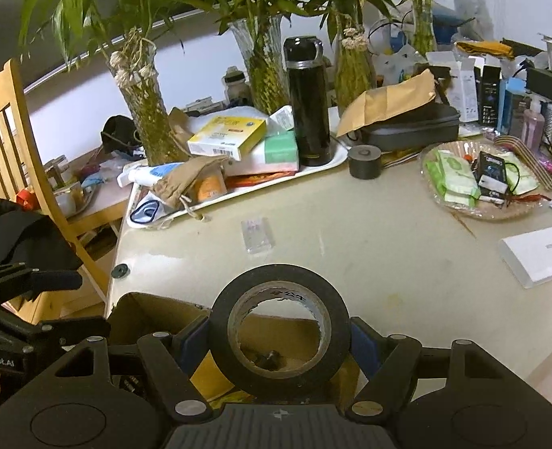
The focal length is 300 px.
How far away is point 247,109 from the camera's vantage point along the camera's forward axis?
594 millimetres

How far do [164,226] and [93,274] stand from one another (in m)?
0.40

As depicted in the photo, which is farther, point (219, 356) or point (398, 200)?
point (398, 200)

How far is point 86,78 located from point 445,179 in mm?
1170

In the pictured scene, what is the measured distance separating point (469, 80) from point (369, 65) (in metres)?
0.25

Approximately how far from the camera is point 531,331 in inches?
8.89

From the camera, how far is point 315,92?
1.549ft

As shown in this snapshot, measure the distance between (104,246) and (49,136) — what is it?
22.06 inches

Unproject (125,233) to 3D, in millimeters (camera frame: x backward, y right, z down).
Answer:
(-504, -276, 12)

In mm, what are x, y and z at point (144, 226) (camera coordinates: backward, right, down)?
(-473, -222, 1)

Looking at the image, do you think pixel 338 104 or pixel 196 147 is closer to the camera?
pixel 196 147

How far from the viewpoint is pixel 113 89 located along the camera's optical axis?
3.033ft

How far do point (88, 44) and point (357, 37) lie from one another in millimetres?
486

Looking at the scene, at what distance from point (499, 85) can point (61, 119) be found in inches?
56.08

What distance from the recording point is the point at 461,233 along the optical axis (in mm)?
361

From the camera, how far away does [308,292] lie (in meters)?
0.13

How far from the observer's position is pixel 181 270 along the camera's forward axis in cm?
40.2

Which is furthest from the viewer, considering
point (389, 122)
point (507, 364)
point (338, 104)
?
point (338, 104)

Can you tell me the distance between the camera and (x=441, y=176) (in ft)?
1.34

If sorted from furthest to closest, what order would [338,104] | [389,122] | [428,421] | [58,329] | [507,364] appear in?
[338,104] → [389,122] → [507,364] → [58,329] → [428,421]

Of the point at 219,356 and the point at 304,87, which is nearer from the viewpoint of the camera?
the point at 219,356

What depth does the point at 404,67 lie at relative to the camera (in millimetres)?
624

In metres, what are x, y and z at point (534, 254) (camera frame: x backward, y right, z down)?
(-0.275, 0.329, 0.030)
